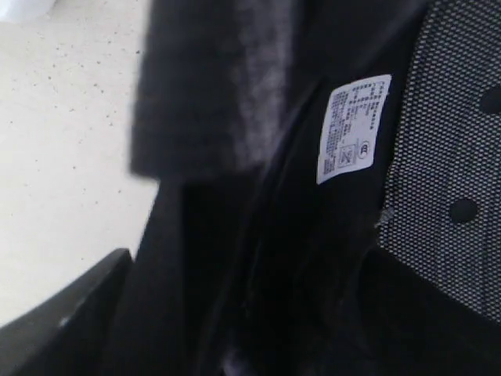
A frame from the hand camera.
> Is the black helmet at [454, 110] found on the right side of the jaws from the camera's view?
yes
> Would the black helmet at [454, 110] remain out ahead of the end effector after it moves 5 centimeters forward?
yes
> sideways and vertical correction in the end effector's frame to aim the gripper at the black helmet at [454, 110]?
9.3 centimeters to the right, 3.7 centimeters up
